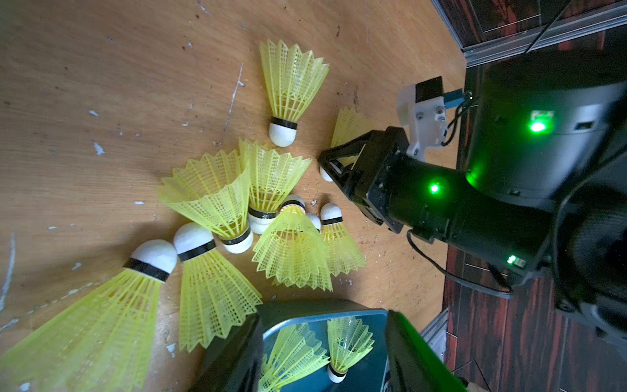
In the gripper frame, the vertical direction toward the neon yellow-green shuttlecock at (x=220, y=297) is down.
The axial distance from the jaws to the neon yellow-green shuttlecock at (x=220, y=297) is 5 cm.
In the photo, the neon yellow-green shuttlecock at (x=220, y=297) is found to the left of the gripper.
